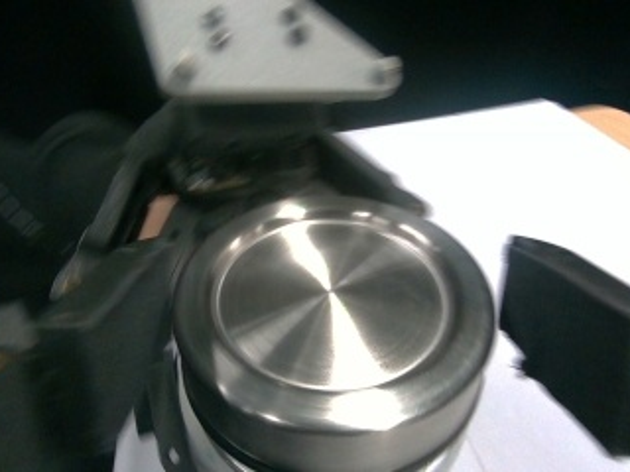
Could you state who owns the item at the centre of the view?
The photograph does not show who owns the item, so I cannot tell.

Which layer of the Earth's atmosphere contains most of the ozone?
The stratosphere

depth from camera for pixel [189, 181]
Answer in inches.
5.5 inches or so.

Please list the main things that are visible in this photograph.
Metal lid on a container, white sheet, gripper parts

The brushed-steel lid @ [333, 303]: less than 5 inches from camera?
Yep.

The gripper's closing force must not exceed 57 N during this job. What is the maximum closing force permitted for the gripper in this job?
The maximum permitted closing force is 57 N.

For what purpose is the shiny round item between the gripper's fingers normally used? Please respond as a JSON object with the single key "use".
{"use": "covering and closing a container"}

